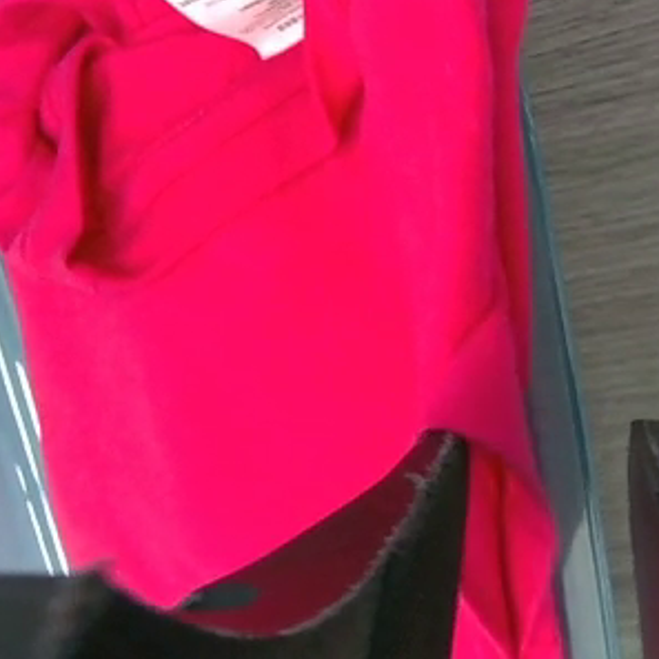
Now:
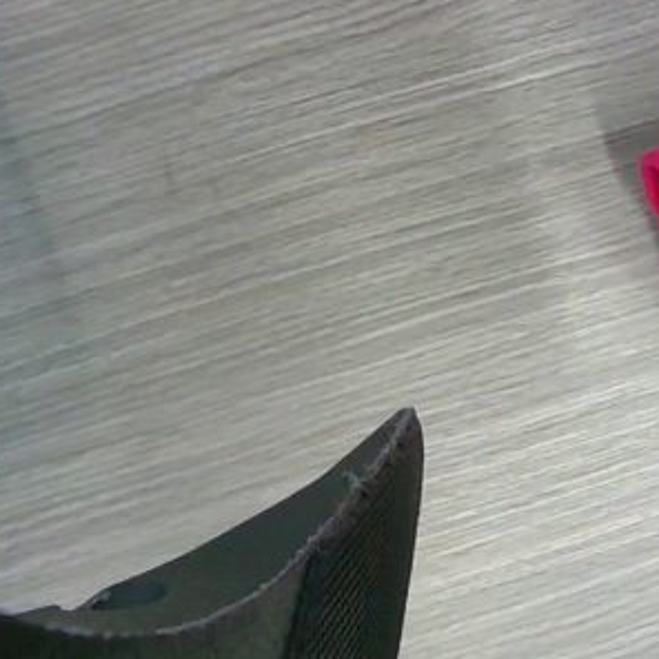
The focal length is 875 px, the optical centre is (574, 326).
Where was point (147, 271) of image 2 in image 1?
out of view
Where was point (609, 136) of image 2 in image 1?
out of view
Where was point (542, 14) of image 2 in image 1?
out of view
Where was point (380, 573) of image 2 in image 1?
on the gripper
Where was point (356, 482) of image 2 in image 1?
on the gripper
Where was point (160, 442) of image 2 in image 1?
out of view
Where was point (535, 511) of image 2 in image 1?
out of view
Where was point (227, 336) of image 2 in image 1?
out of view
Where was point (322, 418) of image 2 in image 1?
out of view
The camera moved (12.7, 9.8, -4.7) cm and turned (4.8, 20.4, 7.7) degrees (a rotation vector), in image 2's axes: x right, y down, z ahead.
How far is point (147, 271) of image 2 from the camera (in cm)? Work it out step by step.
Match in image 1: out of view, so can't triangulate
Depth ~ 28.5 cm
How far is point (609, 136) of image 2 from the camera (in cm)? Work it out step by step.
Match in image 1: out of view, so can't triangulate
Depth ~ 29.0 cm
